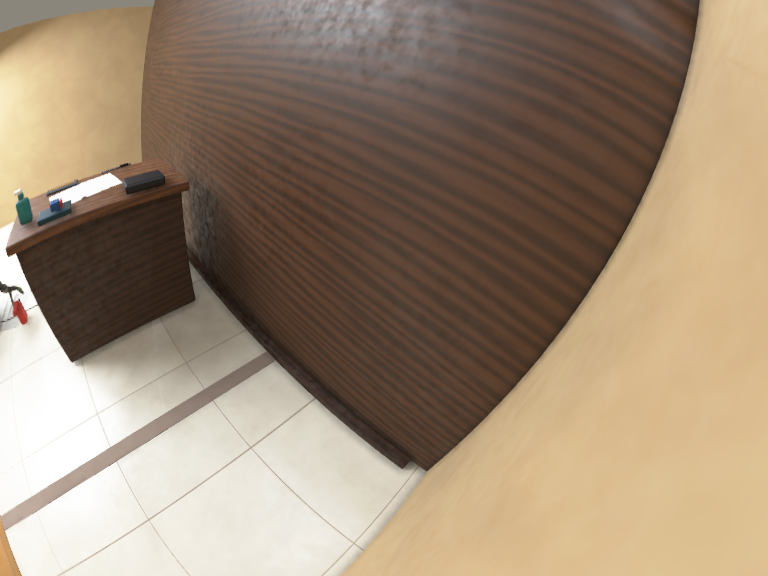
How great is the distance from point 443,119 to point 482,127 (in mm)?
98

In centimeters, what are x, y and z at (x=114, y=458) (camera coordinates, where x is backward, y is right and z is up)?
(-76.0, -119.0, -75.3)

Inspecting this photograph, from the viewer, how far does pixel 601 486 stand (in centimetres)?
15.2

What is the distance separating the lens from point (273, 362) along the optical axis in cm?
148.2

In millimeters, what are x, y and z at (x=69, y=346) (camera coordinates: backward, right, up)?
(-928, -1703, -317)

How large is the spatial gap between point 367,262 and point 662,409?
2.762ft

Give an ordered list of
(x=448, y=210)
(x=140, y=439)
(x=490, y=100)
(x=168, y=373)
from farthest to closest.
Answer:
1. (x=168, y=373)
2. (x=140, y=439)
3. (x=448, y=210)
4. (x=490, y=100)

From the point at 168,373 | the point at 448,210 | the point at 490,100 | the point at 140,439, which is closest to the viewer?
the point at 490,100

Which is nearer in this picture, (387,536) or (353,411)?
(387,536)

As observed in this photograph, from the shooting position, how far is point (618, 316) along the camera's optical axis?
0.33 m

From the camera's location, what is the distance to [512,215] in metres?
0.61

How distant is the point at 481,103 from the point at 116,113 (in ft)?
14.23

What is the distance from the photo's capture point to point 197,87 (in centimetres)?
120.4

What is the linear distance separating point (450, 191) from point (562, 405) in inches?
20.66

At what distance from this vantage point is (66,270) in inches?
32.04

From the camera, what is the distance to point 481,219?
65.6 centimetres

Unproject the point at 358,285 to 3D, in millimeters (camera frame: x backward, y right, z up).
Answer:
(-983, -85, 8)

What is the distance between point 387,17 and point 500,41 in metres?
0.32

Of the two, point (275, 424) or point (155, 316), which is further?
point (155, 316)

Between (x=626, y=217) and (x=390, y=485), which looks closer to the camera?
(x=626, y=217)

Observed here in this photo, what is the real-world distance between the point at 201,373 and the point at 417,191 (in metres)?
1.36

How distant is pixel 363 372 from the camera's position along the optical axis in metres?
1.16

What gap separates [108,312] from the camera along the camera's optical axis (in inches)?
43.80
